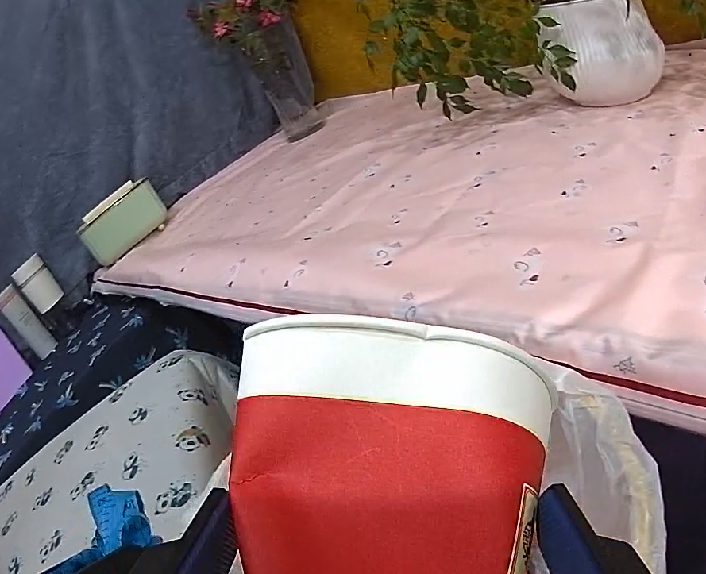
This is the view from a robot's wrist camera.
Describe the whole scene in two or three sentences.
A gripper with dark jaws holds a red and white paper cup in the foreground. Behind it is a broad surface covered in pink patterned fabric, with a white pot, leafy green stems and a clear vase of pinkish-red flowers near the back. To the left are a grey-blue cloth backdrop, a pale green box, some light-coloured containers and a white panda-print fabric with a blue item on it.
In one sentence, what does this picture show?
It shows a gripper holding a paper cup in front of a pink patterned surface decorated with plants, with assorted containers and printed fabrics off to the left.
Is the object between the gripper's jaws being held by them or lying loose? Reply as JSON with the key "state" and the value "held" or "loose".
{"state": "held"}
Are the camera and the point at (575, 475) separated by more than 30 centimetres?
no
